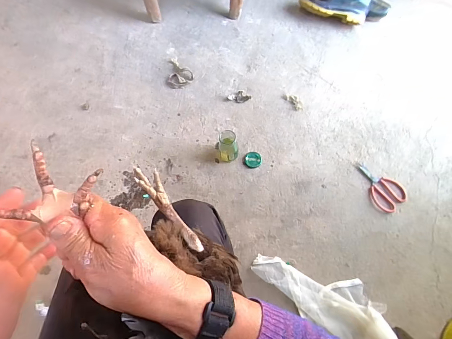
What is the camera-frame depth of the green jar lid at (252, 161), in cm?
94.7
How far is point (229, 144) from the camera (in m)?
0.861
